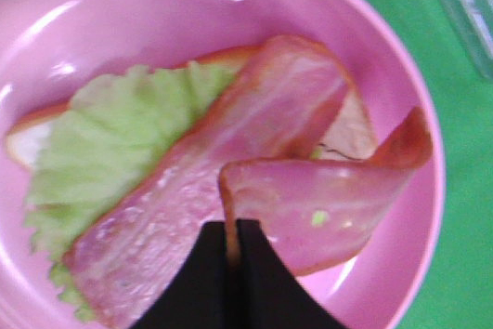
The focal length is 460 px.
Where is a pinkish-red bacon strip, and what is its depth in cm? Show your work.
Pixel: (281, 102)
Edges: (90, 304), (329, 54)
Apparent span = √((329 - 90)² + (304 - 54)²) = 346 px
Physical span ≈ 13.1 cm
Distance from the camera = focal length × physical span / apparent span = 460 × 13.1 / 346 = 17.4 cm
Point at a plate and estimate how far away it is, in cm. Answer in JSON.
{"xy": [109, 2], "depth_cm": 16.9}
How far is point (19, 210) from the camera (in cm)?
18.9
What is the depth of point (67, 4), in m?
0.165
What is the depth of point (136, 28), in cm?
17.7
